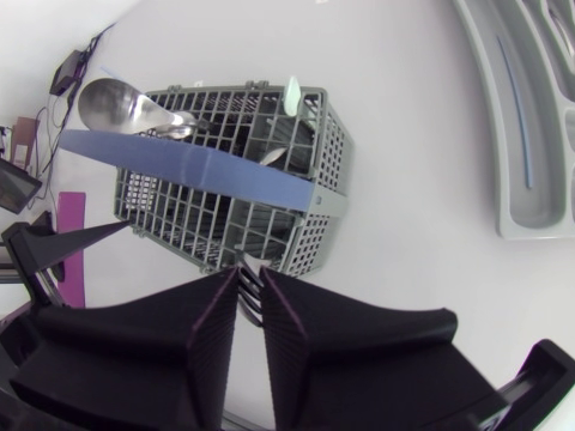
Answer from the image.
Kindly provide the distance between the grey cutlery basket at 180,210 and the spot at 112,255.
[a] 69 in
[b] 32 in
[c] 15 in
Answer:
[c]
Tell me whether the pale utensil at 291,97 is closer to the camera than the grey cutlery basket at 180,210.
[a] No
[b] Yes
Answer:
[b]
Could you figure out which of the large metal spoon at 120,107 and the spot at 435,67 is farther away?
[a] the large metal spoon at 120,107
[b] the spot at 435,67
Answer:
[b]
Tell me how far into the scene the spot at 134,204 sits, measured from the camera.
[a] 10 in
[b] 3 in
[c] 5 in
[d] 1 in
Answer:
[a]
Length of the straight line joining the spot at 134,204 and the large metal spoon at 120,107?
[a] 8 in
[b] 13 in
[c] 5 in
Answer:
[c]
